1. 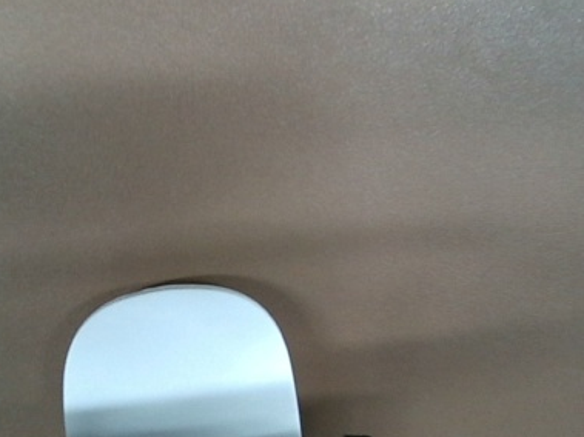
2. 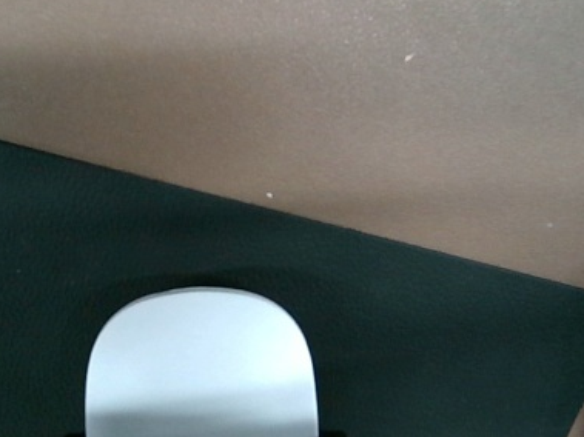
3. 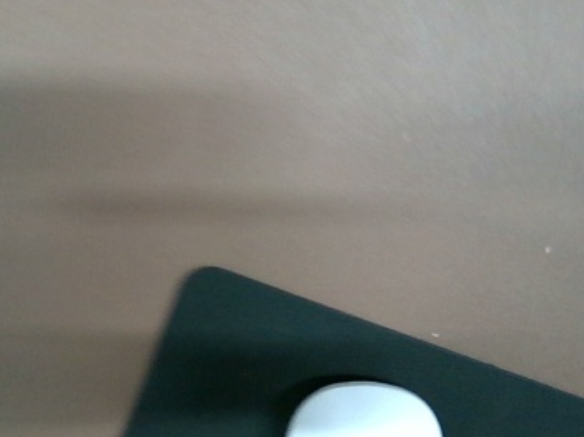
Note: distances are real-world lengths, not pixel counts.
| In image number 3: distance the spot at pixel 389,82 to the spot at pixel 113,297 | 0.118 m |
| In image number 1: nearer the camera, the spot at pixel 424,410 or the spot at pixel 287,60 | the spot at pixel 287,60 |
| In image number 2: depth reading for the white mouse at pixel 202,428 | 0.148 m |
